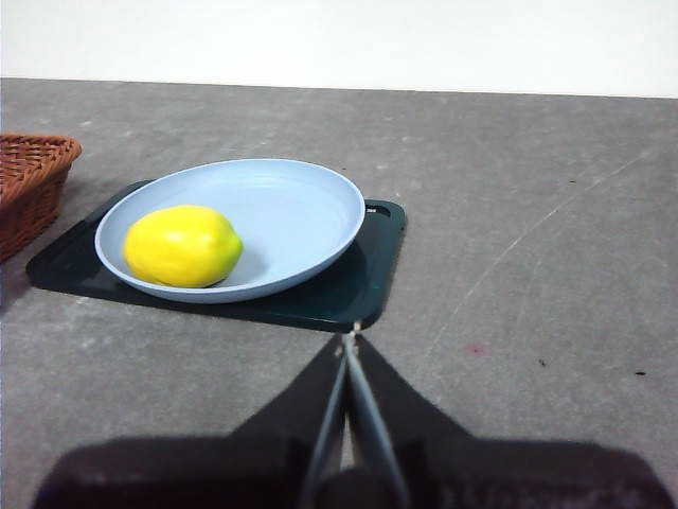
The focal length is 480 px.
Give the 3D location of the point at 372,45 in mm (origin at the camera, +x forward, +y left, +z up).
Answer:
(711, -37, 308)

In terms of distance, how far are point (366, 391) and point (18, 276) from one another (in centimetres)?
36.5

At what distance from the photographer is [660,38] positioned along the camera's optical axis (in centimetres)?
63.4

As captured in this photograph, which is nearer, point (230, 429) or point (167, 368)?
point (230, 429)

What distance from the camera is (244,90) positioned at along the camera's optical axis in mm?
756

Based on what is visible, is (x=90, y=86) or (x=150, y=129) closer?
(x=150, y=129)

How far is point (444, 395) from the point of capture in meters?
0.262

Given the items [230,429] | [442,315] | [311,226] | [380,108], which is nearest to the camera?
[230,429]

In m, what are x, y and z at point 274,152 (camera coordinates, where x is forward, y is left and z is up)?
(0.548, 0.083, 0.116)

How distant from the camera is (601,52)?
658mm

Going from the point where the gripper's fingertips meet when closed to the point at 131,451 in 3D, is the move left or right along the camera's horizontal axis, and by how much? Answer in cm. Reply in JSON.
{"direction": "left", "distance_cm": 2.6}

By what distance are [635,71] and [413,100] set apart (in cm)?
30.5

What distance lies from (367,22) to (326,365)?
27.18 inches

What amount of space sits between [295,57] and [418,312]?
0.561 m

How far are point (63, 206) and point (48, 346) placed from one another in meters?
0.200

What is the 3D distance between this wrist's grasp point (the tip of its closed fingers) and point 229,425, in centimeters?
15.2

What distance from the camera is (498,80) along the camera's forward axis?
27.68 inches

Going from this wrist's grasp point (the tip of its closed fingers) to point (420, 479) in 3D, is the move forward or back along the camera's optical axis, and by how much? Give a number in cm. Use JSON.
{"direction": "back", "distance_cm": 6.4}

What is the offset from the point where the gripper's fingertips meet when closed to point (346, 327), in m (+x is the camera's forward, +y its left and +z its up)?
(0.179, 0.001, -0.017)

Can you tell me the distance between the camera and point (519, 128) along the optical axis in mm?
587

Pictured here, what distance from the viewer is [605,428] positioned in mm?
242

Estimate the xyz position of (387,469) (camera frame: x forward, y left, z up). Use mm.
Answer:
(78, -6, -35)

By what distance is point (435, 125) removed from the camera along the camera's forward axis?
1.988 feet

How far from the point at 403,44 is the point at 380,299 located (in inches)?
20.25

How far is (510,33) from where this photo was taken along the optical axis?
0.667 meters

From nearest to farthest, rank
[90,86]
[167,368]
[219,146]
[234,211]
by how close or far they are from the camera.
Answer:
1. [167,368]
2. [234,211]
3. [219,146]
4. [90,86]
